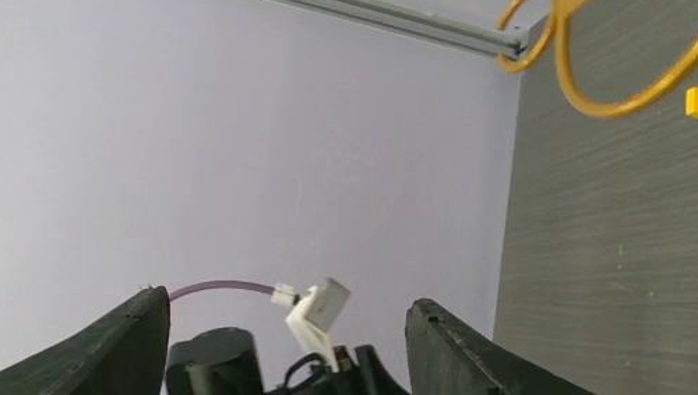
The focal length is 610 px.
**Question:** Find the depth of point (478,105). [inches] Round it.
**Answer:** Maybe 40 inches.

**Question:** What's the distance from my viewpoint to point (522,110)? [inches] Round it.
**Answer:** Estimated at 37 inches.

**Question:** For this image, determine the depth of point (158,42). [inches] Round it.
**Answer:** The depth is 35 inches.

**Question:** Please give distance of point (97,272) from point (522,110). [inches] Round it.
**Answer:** It comes to 26 inches.

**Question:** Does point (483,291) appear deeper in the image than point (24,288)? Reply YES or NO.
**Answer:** YES

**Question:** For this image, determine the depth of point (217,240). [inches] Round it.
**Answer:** Its depth is about 34 inches.

